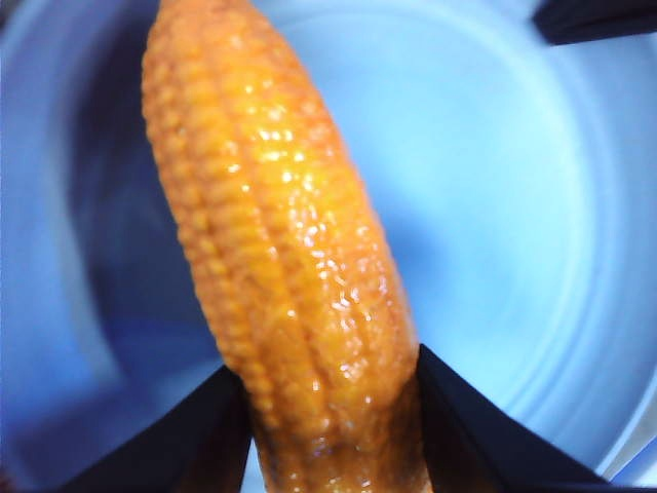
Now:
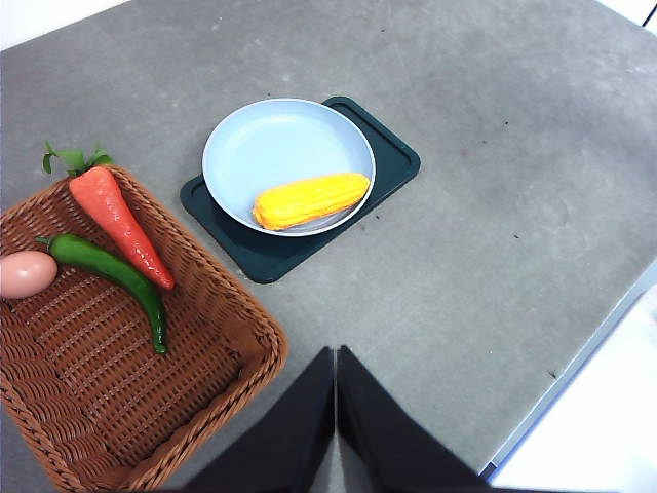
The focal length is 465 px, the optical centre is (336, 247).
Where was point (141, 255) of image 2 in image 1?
out of view
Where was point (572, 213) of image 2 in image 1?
out of view
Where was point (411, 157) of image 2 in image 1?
out of view
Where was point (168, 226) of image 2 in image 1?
out of view
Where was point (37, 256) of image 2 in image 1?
out of view
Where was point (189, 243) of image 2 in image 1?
out of view
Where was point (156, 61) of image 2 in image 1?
out of view
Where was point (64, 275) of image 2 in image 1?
out of view
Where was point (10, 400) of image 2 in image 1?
out of view
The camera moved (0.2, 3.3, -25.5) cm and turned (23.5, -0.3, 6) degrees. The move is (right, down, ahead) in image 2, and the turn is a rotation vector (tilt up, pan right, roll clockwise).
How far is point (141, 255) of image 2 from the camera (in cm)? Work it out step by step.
Same point in image 1: out of view, so can't triangulate
Depth ≈ 46.1 cm
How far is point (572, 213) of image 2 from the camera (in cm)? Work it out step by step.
Same point in image 1: out of view, so can't triangulate
Depth ≈ 58.8 cm
